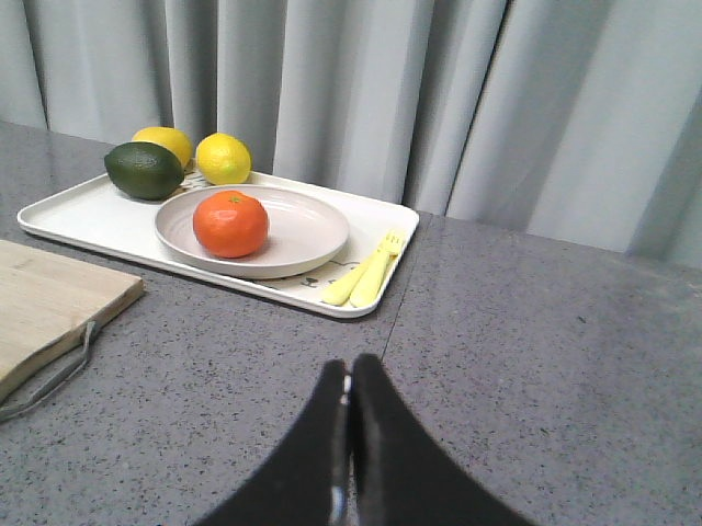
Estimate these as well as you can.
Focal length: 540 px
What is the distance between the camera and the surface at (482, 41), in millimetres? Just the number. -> 607
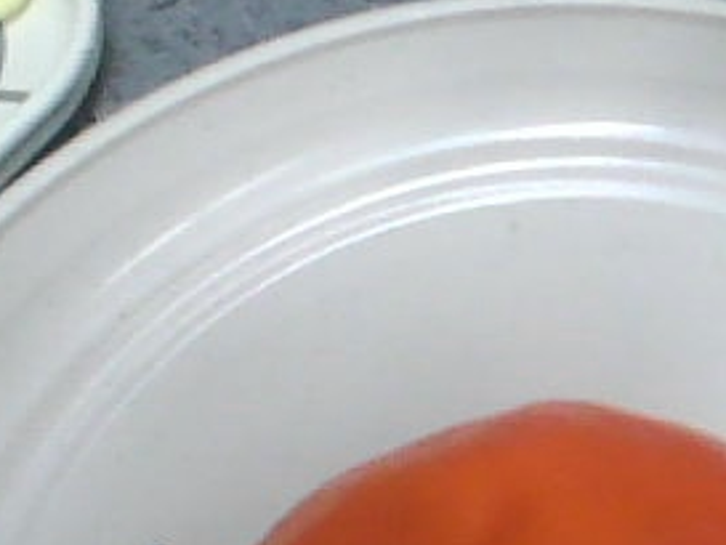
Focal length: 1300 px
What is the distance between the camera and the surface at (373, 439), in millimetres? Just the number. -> 182
